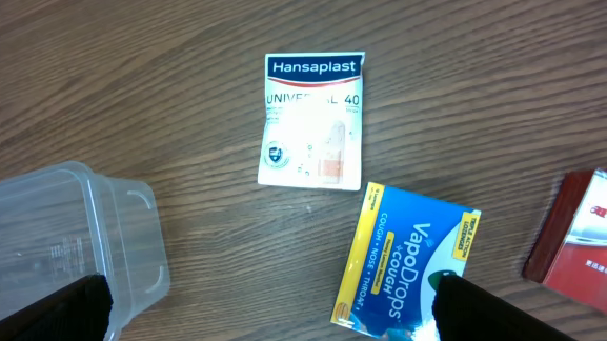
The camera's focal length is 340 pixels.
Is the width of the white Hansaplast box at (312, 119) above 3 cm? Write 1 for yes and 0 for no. 1
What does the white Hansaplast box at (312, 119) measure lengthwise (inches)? 4.1
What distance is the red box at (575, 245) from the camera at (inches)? 8.8
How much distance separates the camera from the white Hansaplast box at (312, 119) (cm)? 25.9
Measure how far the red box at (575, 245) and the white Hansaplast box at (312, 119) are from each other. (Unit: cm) 19.5
